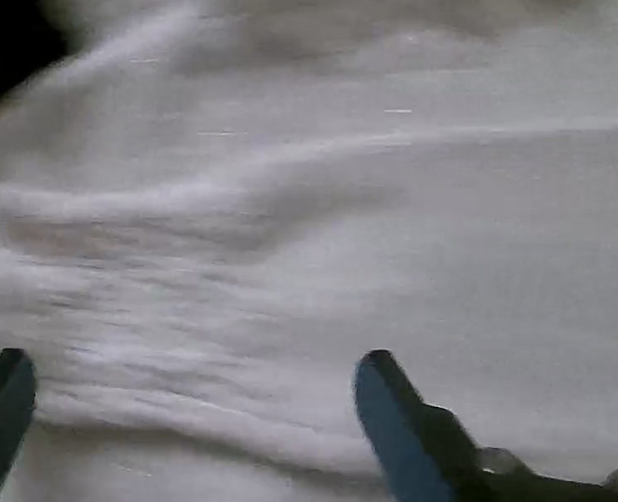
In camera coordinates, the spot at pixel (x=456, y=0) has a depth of 7 in.
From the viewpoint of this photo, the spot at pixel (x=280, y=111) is 7 in away.
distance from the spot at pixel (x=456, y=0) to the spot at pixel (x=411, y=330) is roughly 5 in
